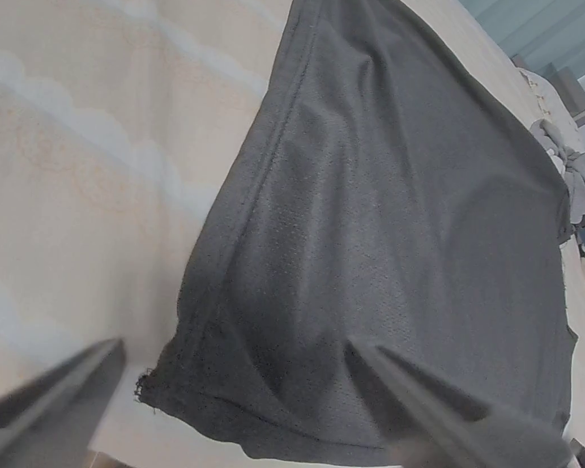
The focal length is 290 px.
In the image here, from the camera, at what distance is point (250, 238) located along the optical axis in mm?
118

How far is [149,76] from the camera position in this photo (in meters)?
0.112

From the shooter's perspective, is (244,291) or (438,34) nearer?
(244,291)

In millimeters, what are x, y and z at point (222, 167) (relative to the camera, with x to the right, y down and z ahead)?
(-30, -29, 123)

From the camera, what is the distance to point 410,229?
17.6 centimetres

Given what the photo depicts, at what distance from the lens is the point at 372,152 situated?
174 mm

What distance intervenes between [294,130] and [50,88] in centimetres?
11.7

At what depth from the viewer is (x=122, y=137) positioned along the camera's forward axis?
100 mm

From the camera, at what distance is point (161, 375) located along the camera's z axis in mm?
89

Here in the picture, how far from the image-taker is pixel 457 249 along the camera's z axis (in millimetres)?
204

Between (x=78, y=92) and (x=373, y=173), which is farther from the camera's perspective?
(x=373, y=173)

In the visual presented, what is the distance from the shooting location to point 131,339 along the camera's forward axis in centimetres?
8.8

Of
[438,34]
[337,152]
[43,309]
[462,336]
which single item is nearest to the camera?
[43,309]

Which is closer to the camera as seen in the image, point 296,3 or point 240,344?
point 240,344

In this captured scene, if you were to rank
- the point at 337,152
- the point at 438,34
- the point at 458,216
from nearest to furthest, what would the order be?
the point at 337,152
the point at 458,216
the point at 438,34

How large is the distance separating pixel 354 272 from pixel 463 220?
0.447 feet

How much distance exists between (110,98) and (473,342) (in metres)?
0.260

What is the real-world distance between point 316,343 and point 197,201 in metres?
0.076

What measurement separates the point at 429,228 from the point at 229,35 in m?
0.174

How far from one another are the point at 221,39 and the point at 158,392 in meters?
0.176

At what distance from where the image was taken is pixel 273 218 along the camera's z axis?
12.5 cm

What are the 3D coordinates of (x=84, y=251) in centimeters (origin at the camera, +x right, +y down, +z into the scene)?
(-7.0, 0.8, 8.4)

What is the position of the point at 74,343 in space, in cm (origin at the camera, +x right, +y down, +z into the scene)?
(-6.8, 3.8, 7.7)
